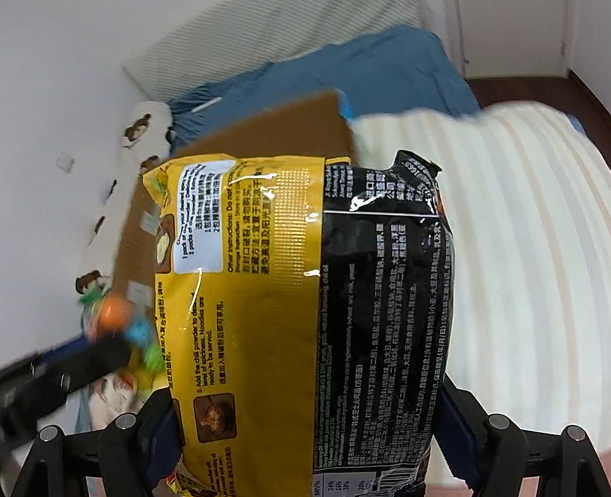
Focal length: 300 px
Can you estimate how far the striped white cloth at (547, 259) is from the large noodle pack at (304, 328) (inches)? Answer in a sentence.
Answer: The large noodle pack at (304, 328) and the striped white cloth at (547, 259) sit about 9.9 in from each other.
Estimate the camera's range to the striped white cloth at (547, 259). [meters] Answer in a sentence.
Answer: The z-distance from the camera to the striped white cloth at (547, 259) is 0.202 m.
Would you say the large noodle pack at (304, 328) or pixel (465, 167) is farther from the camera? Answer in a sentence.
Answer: Between the large noodle pack at (304, 328) and pixel (465, 167), the greater distance from the camera belongs to pixel (465, 167).
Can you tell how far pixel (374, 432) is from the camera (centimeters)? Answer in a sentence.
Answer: Relative to the camera, pixel (374, 432) sits at a depth of 7.4 cm.
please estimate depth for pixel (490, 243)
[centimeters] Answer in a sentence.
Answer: The estimated depth of pixel (490, 243) from the camera is 23.1 cm.
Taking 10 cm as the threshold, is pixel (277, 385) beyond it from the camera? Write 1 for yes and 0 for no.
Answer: 0
